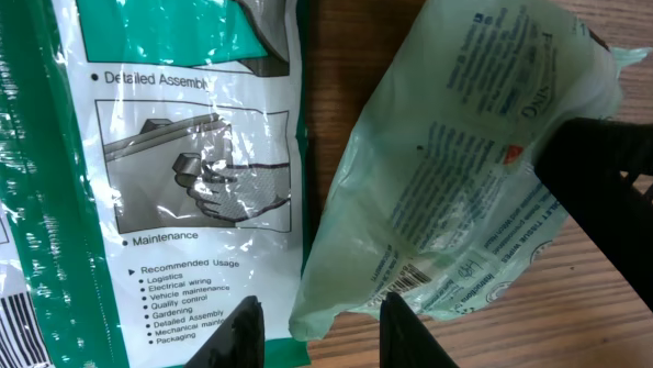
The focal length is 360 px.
Question: Not the pixel distance, the real one: how far is pixel <537, 160> from pixel <276, 268>?
A. 8 cm B. 13 cm
Answer: A.

Question: Would you say pixel <152, 96> or pixel <549, 300> is farther from the camera?
A. pixel <549, 300> B. pixel <152, 96>
Answer: A.

Question: Measured from the camera, is pixel <480, 336> farther than pixel <537, 160>?
A. Yes B. No
Answer: A.

Question: How far apart are pixel <270, 88> and pixel <549, 300> in real space, point to point?
A. 70 cm B. 38 cm C. 20 cm
Answer: C.

